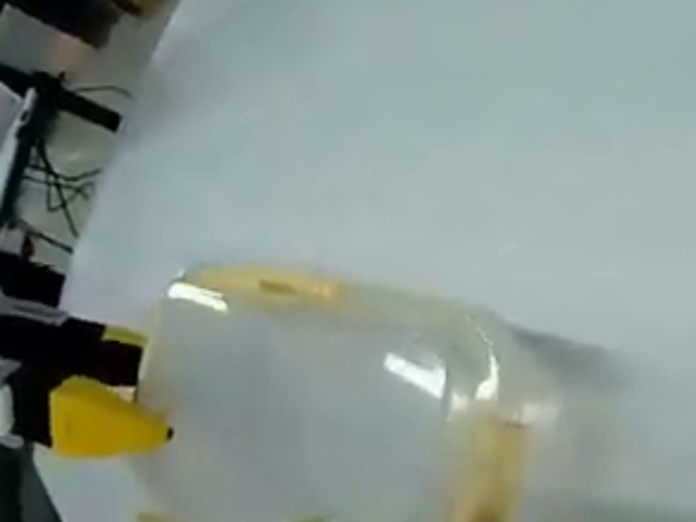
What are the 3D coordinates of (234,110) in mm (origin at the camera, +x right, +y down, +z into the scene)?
(-99, -130, 418)

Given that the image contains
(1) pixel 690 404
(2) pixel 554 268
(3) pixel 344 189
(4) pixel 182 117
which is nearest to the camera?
(1) pixel 690 404

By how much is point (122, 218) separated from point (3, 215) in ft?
0.729

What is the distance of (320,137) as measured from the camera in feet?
1.037

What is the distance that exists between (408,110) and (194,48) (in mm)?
422

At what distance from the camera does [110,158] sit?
26.34 inches

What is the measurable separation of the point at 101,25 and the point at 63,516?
5.851 metres

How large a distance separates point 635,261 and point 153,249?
400 mm

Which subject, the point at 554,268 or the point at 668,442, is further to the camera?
the point at 554,268

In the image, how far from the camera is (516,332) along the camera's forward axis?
18.7 centimetres

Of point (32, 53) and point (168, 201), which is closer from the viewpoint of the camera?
point (168, 201)

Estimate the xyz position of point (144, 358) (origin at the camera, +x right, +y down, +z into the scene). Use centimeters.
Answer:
(-9.7, 4.4, 22.2)

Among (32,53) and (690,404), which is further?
(32,53)

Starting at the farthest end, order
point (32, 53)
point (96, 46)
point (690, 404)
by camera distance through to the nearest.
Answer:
1. point (96, 46)
2. point (32, 53)
3. point (690, 404)

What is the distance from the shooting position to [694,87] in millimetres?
162

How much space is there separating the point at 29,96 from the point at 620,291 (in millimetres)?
734

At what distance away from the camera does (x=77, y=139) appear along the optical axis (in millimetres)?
3519

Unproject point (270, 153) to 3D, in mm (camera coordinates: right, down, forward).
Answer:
(-55, -76, 351)

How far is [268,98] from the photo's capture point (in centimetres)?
38.2

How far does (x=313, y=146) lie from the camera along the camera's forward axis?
0.317 m

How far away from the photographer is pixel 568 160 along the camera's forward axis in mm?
193

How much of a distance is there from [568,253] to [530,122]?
0.068 metres

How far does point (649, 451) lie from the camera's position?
0.451 feet
